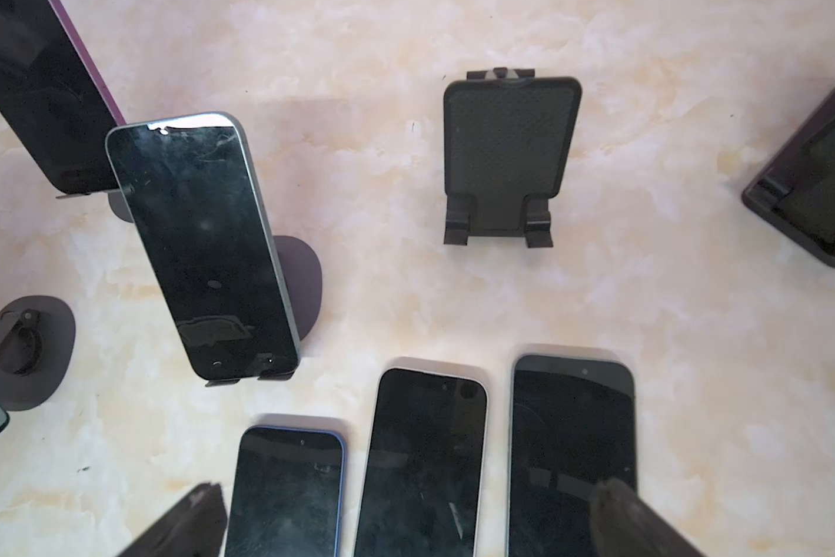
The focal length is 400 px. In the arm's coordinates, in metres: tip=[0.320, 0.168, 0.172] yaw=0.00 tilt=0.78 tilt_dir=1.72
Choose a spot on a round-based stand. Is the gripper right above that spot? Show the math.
Round-based stand: pixel (17, 365)
Where the gripper would land: (439, 446)
Error right in the picture ≈ -0.315 m
Error up in the picture ≈ 0.053 m
Picture right, in the arm's axes = (cos(yaw), sin(yaw)) = (cos(0.00), sin(0.00)) = (1.000, 0.000)
Picture up, in the arm's axes = (-sin(yaw), cos(yaw)) = (0.000, 1.000)
Move = error right · picture right + error up · picture up = -0.315 · (1.000, 0.000) + 0.053 · (0.000, 1.000) = (-0.315, 0.053) m
Target = tip + move = (0.320, 0.168) + (-0.315, 0.053) = (0.005, 0.221) m
Length of the move = √((-0.315)² + 0.053²) = 0.319 m
Lined up (within 0.02 m)? 0.319 ≥ 0.02, so no
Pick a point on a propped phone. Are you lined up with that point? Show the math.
Propped phone: pixel (182, 162)
Where the gripper would land: (439, 446)
Error right in the picture ≈ -0.120 m
Error up in the picture ≈ 0.134 m
Picture right, in the arm's axes = (cos(yaw), sin(yaw)) = (cos(0.00), sin(0.00)) = (1.000, 0.000)
Picture up, in the arm's axes = (-sin(yaw), cos(yaw)) = (0.000, 1.000)
Move = error right · picture right + error up · picture up = -0.120 · (1.000, 0.000) + 0.134 · (0.000, 1.000) = (-0.120, 0.134) m
Target = tip + move = (0.320, 0.168) + (-0.120, 0.134) = (0.200, 0.302) m
Length of the move = √((-0.120)² + 0.134²) = 0.180 m
Lined up (within 0.02 m)? 0.180 ≥ 0.02, so no
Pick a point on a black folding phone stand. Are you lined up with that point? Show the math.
Black folding phone stand: pixel (508, 115)
Where the gripper would land: (439, 446)
Error right in the picture ≈ 0.046 m
Error up in the picture ≈ 0.155 m
Picture right, in the arm's axes = (cos(yaw), sin(yaw)) = (cos(0.00), sin(0.00)) = (1.000, 0.000)
Picture up, in the arm's axes = (-sin(yaw), cos(yaw)) = (0.000, 1.000)
Move = error right · picture right + error up · picture up = 0.046 · (1.000, 0.000) + 0.155 · (0.000, 1.000) = (0.046, 0.155) m
Target = tip + move = (0.320, 0.168) + (0.046, 0.155) = (0.366, 0.323) m
Length of the move = √(0.046² + 0.155²) = 0.162 m
Lined up (within 0.02 m)? 0.162 ≥ 0.02, so no
